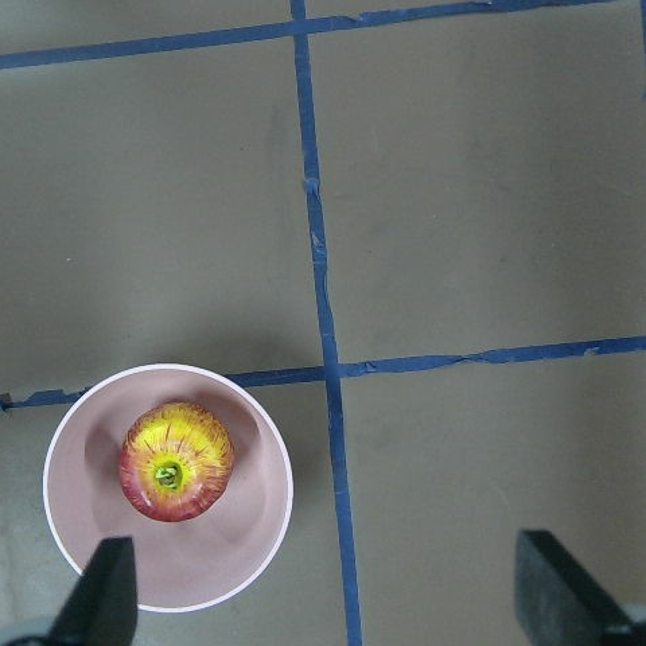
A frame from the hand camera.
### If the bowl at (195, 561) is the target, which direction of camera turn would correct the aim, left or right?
left

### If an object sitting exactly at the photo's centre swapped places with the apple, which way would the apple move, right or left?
right

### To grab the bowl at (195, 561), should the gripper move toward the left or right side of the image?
left

